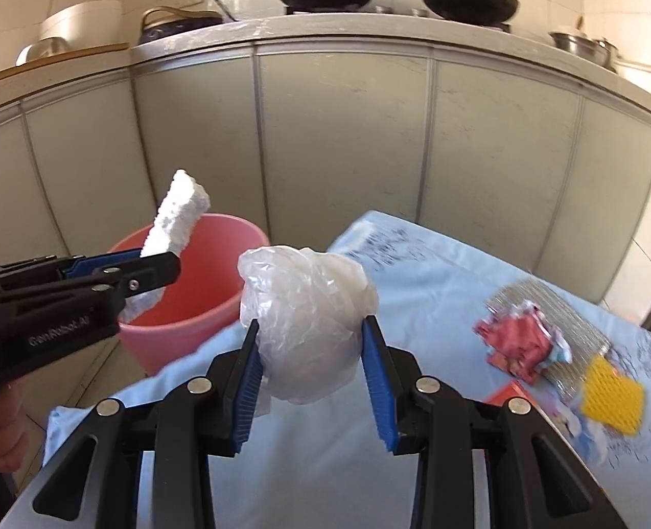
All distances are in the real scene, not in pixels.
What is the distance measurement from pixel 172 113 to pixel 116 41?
1.459ft

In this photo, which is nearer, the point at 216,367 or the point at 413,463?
the point at 216,367

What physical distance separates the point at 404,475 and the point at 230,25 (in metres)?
0.80

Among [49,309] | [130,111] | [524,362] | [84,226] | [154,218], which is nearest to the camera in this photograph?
[49,309]

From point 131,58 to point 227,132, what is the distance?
14.53 inches

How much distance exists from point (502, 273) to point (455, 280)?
0.199 feet

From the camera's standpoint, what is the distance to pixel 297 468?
0.566 ft

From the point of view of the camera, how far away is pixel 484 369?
23.0 cm

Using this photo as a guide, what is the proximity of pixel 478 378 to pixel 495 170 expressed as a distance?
1.961 ft

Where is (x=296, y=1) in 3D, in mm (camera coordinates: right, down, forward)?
(-74, -745, 660)

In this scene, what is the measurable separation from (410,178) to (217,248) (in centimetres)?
48.7

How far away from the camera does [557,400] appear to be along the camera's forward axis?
0.635 ft

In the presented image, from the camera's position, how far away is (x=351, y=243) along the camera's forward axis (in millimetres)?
351

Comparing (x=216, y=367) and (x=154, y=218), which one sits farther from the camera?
(x=154, y=218)

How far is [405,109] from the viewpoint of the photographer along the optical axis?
24.06 inches

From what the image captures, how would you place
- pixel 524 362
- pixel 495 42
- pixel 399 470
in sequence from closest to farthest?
pixel 399 470
pixel 524 362
pixel 495 42

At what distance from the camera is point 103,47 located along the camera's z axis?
479 mm

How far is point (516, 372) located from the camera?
21.2cm

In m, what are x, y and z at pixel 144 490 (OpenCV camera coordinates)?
(-0.116, 0.153, 0.142)

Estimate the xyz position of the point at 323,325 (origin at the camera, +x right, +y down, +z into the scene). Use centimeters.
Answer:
(-0.1, 2.1, 10.7)

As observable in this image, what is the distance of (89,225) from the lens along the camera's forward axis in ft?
2.01

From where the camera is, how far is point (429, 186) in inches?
27.89

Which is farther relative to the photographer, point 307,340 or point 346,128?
point 346,128
